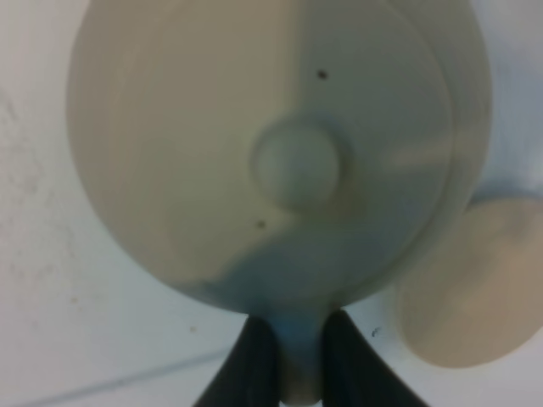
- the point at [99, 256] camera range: 23cm
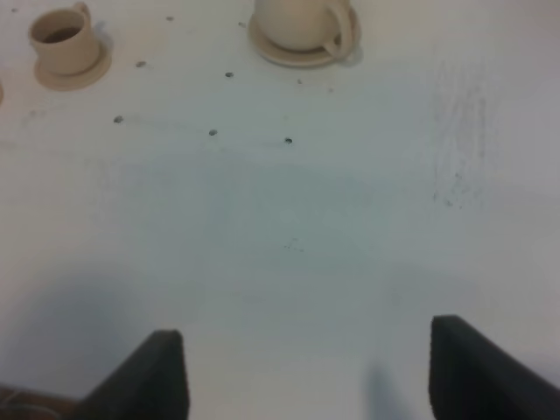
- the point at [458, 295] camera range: 36cm
